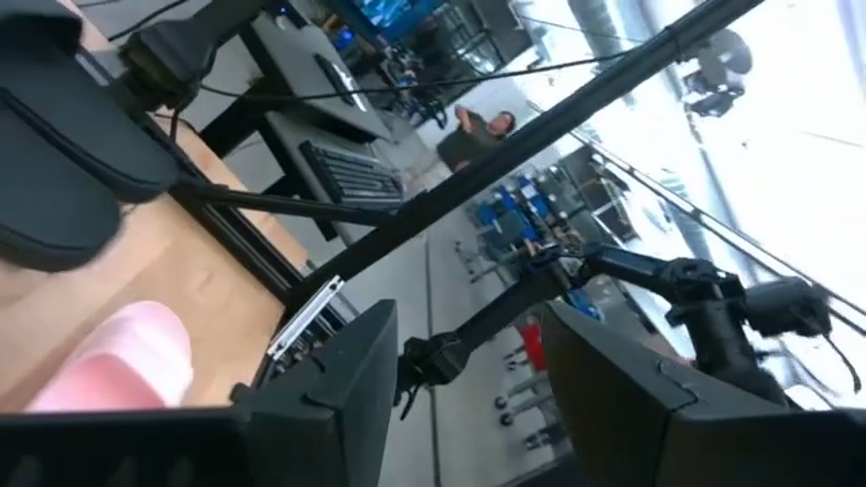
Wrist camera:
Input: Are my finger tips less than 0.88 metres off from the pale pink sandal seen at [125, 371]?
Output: yes
